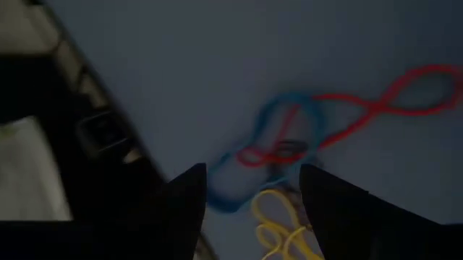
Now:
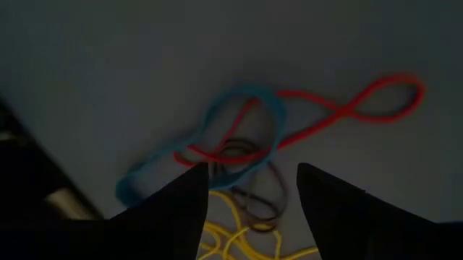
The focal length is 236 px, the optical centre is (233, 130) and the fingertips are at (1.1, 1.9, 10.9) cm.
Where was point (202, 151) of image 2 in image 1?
[259, 153]
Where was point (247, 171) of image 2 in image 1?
[295, 169]
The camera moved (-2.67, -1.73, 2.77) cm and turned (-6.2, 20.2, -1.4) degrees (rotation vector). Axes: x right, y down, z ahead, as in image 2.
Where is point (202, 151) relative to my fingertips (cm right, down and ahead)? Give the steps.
Match in image 1: (259, 153)
Lens distortion: small
Corrected for the turn = (259, 153) rotated by (6.2, -20.2, 1.4) degrees = (174, 127)
Parallax in x = 174 - 202 = -28 px
Pixels from centre = 174 - 233 = -59 px
Depth = (focal length * move right - pixels from centre * move ahead) / parallax = (236 * (-2.67) - (-59) * 2.77) / (-28) = (-630.12 - (-163.43)) / (-28) = -466.69 / (-28) = 16.7 cm
Right of the camera = (x - centre x) * depth / focal length = (202 - 233) * 16.7 / 236 = -2.2 cm
Down from the camera = (y - centre y) * depth / focal length = (151 - 130) * 16.7 / 236 = 1.5 cm
Offset = (right, down, depth) - fingertips = (-2.2, 1.5, 16.7) - (1.1, 1.9, 10.9) = (-3.3, -0.4, 5.8) cm
Is that point where the fingertips would close? no
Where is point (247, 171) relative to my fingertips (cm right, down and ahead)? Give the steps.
Match in image 1: (295, 169)
Lens distortion: small
Corrected for the turn = (295, 169) rotated by (6.2, -20.2, 1.4) degrees = (209, 143)
Parallax in x = 209 - 247 = -38 px
Pixels from centre = 209 - 233 = -24 px
Depth = (focal length * move right - pixels from centre * move ahead) / parallax = (236 * (-2.67) - (-24) * 2.77) / (-38) = (-630.12 - (-66.48)) / (-38) = -563.64 / (-38) = 14.8 cm
Right of the camera = (x - centre x) * depth / focal length = (247 - 233) * 14.8 / 236 = 0.9 cm
Down from the camera = (y - centre y) * depth / focal length = (171 - 130) * 14.8 / 236 = 2.6 cm
Offset = (right, down, depth) - fingertips = (0.9, 2.6, 14.8) - (1.1, 1.9, 10.9) = (-0.2, 0.7, 3.9) cm
Is that point where the fingertips would close? no
